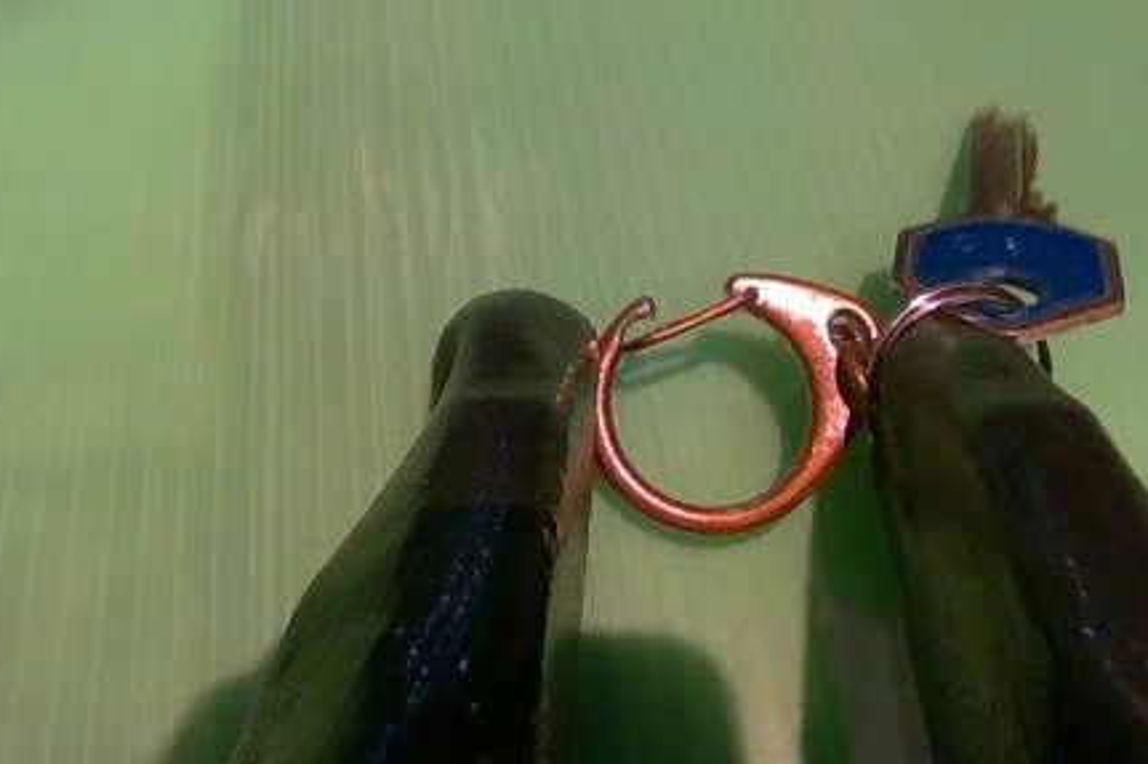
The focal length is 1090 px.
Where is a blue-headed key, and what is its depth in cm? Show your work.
Position in the image: (1005, 240)
Edge pixels: (964, 207), (1121, 308)
Size in pixels = sqrt((1121 - 964)^2 + (308 - 207)^2) = 187 px
Physical size ≈ 1.9 cm
Distance from the camera = focal length * physical size / size in pixels = 1090 * 1.9 / 187 = 11.1 cm
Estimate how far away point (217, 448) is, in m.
0.117
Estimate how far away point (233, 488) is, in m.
0.115
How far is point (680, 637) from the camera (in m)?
0.105
